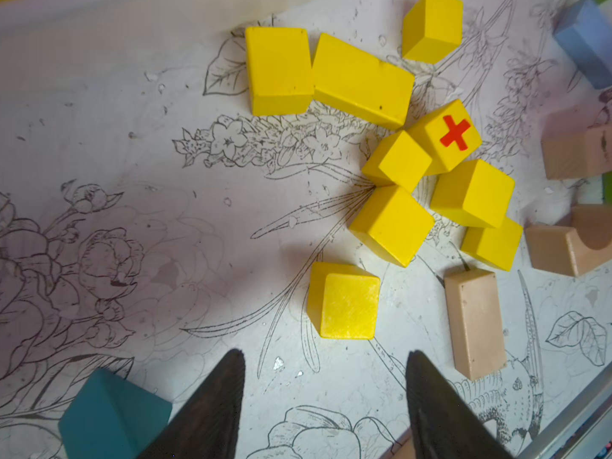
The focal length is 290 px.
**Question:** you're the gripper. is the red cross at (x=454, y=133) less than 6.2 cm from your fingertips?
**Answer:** no

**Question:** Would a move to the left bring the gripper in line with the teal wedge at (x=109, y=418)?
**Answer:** yes

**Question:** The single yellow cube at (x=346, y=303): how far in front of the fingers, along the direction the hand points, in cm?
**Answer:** 4.3

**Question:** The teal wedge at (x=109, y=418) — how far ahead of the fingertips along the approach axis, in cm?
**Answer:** 0.9

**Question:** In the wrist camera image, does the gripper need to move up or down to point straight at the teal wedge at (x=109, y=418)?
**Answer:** down

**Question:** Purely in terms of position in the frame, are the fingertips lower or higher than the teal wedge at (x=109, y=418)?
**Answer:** higher

